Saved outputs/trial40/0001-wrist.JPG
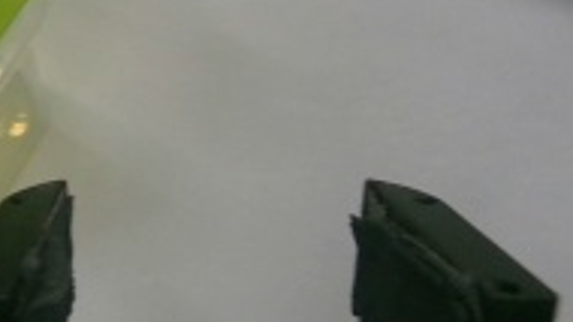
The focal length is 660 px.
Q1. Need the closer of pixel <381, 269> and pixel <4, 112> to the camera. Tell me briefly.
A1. It's pixel <381, 269>.

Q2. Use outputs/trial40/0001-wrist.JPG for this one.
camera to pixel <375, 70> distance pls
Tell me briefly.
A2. Pixel <375, 70> sits about 201 mm away.

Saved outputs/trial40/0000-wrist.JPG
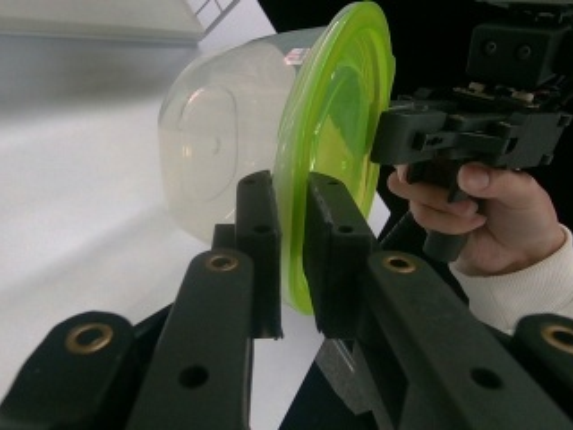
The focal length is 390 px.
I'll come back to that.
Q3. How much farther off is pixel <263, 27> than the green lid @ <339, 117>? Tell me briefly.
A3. My estimate is 334 mm.

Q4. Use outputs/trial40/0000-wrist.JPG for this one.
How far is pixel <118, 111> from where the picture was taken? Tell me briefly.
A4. About 245 mm from the camera.

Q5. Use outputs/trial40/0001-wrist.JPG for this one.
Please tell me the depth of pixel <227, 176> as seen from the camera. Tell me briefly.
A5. About 185 mm.

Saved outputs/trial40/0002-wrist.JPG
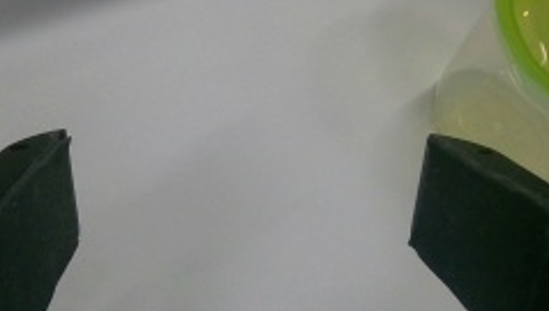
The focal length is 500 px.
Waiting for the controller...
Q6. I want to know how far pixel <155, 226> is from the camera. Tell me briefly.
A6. 169 mm or so.

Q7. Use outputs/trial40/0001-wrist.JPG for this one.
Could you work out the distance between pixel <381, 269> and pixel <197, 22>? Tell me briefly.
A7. They're about 135 mm apart.

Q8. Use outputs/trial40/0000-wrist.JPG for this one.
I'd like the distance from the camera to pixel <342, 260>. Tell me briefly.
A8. It's about 80 mm away.

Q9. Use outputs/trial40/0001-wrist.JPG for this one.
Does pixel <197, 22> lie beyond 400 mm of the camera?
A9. no

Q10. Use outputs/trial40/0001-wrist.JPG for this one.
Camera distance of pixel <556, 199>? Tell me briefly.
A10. 182 mm or so.

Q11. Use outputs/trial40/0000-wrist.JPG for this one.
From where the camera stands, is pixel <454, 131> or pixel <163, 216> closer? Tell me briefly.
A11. Pretty sure it's pixel <454, 131>.

